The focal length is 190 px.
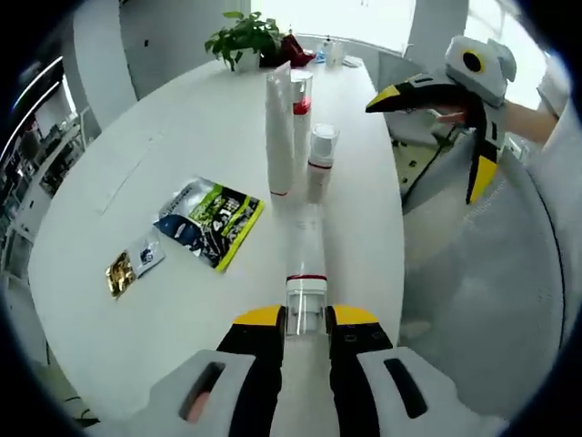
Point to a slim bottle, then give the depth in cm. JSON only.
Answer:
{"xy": [305, 258], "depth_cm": 13.9}

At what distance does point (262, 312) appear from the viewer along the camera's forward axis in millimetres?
98

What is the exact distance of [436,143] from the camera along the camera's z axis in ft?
3.735

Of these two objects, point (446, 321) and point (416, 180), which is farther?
point (416, 180)

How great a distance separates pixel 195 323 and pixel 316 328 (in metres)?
0.168

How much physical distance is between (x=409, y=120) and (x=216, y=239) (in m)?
1.696

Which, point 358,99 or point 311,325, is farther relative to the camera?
point 358,99

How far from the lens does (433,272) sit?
0.704 feet

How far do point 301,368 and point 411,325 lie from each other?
0.151 metres

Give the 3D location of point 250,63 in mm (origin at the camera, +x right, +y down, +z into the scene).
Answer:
(-214, -745, 687)

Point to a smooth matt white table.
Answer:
[136, 299]

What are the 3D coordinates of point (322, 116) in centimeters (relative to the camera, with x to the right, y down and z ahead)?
(6.9, -26.0, 43.8)

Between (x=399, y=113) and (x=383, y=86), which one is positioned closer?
(x=383, y=86)

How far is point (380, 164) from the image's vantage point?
0.344 metres

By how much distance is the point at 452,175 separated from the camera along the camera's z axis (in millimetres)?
215

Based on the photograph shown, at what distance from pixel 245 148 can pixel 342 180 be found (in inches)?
7.68

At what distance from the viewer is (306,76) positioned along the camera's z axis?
0.184 m

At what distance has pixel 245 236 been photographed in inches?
9.87

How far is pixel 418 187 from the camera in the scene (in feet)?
0.918
